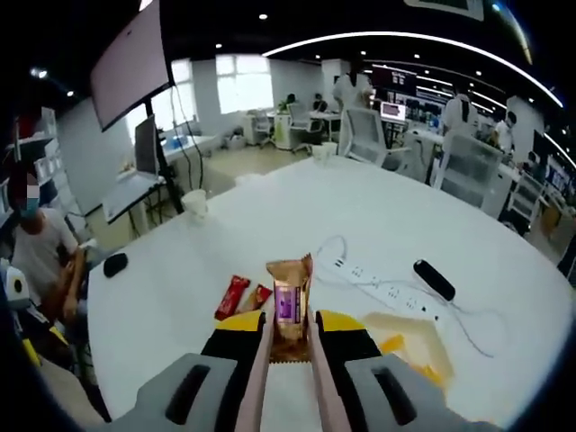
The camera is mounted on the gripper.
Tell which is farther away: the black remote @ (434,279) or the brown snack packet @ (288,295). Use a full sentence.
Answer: Depth comparison of the black remote @ (434,279) and the brown snack packet @ (288,295): the farther is the black remote.
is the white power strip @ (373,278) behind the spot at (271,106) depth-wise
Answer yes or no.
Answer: no
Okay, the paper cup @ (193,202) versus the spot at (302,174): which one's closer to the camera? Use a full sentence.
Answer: Looking at the paper cup @ (193,202) and the spot at (302,174), what sits nearer the lens is the paper cup @ (193,202).
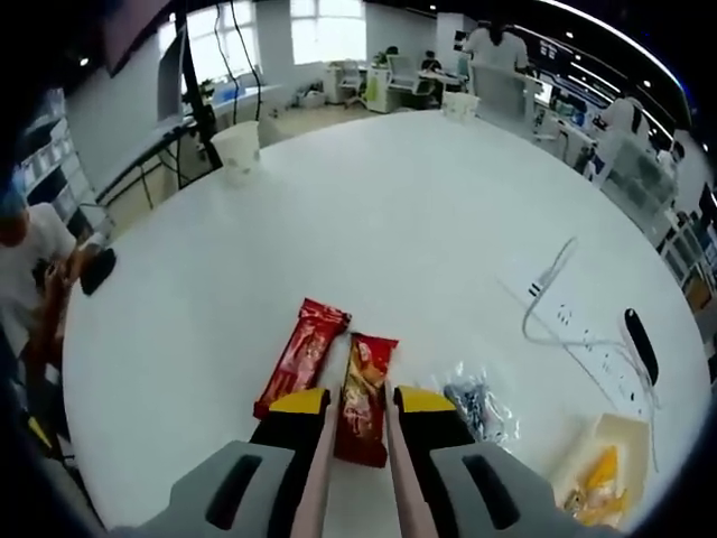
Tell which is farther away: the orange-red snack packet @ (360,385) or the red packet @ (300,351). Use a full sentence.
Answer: Depth comparison of the orange-red snack packet @ (360,385) and the red packet @ (300,351): the farther is the red packet.
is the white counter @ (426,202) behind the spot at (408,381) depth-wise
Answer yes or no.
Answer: yes
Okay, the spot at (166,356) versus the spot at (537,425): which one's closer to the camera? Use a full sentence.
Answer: Looking at the spot at (166,356) and the spot at (537,425), what sits nearer the lens is the spot at (537,425).
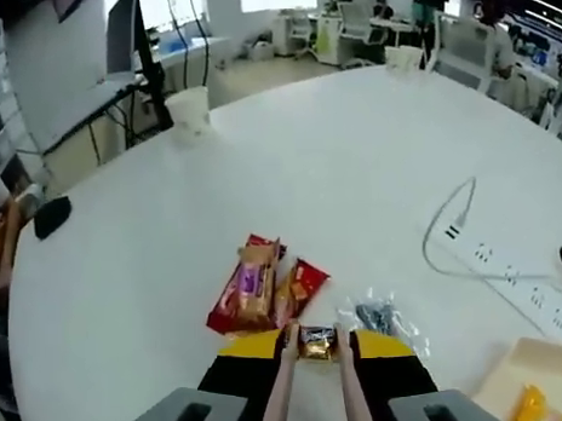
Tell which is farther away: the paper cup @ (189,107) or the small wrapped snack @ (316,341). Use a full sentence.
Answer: Depth comparison of the paper cup @ (189,107) and the small wrapped snack @ (316,341): the farther is the paper cup.
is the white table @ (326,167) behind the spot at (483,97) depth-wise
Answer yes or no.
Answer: no
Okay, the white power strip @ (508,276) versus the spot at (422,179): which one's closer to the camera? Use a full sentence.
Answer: Looking at the white power strip @ (508,276) and the spot at (422,179), what sits nearer the lens is the white power strip @ (508,276).
